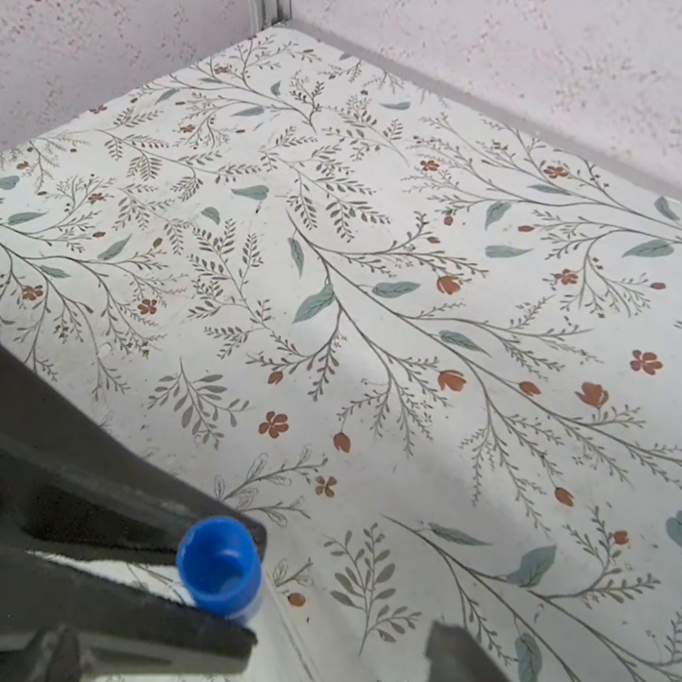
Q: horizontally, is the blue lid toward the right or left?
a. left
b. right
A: a.
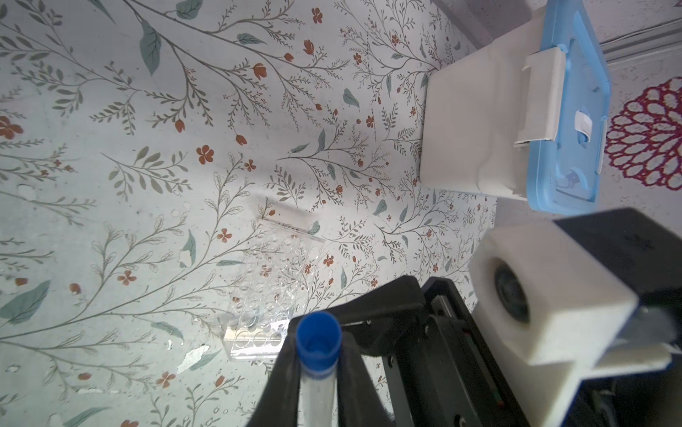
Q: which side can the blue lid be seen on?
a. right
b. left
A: a.
